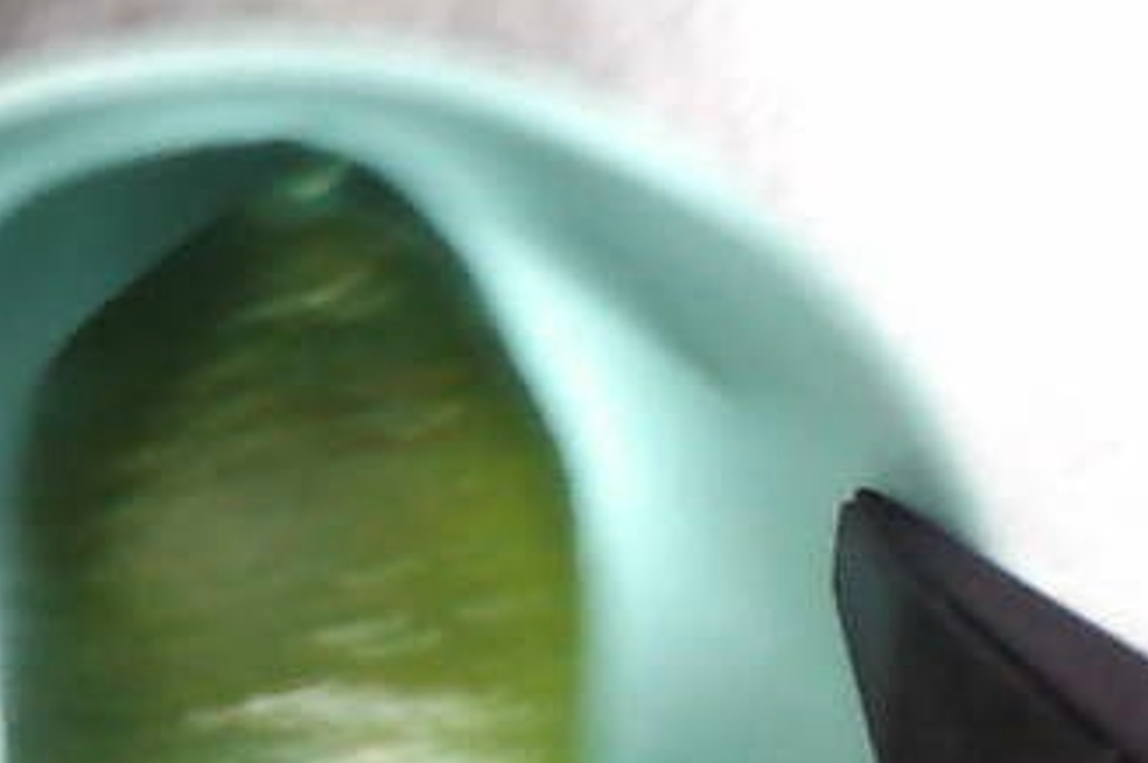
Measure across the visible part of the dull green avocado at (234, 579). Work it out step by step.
True size ≈ 4.8 cm
Edge pixels: (22, 579), (575, 579)
Size in the image = 575 - 22 = 553 px
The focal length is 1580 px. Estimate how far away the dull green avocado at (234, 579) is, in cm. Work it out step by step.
Distance from the camera = focal length · true size / size in the image = 1580 · 4.8 / 553 = 13.7 cm
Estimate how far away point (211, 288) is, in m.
0.13
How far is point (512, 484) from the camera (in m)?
0.14
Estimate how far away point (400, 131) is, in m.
0.16
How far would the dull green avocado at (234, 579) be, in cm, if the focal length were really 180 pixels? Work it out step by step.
Distance from the camera = focal length · true size / size in the image = 180 · 4.8 / 553 = 1.6 cm
